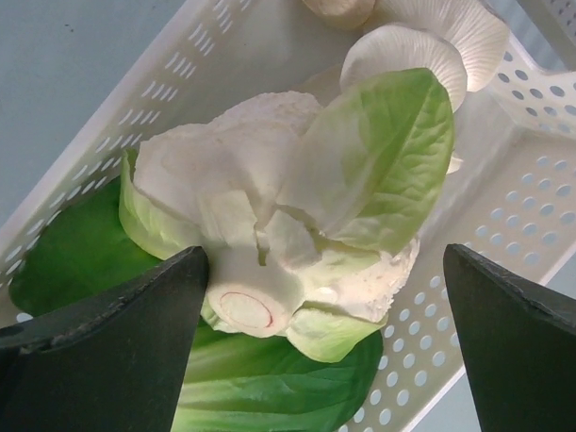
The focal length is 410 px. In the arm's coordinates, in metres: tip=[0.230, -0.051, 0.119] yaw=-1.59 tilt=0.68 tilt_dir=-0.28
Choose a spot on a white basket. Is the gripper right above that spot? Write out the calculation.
White basket: at (555, 146)
Going straight down, the gripper lands at: (325, 257)
Offset right in the image ≈ 0.163 m
Offset up in the image ≈ 0.032 m
Image right, in the arm's axes = (cos(yaw), sin(yaw)) = (cos(-1.59), sin(-1.59)) = (-0.019, -1.000)
Image up, in the arm's axes = (-sin(yaw), cos(yaw)) = (1.000, -0.019)
Move = offset right × image right + offset up × image up = 0.163 × (-0.019, -1.000) + 0.032 × (1.000, -0.019) = (0.029, -0.164) m
Goal = tip + move = (0.230, -0.051) + (0.029, -0.164) = (0.259, -0.215) m
Length of the move = √(0.029² + (-0.164)²) = 0.167 m
Lined up (within 0.02 m)? 0.167 ≥ 0.02, so no
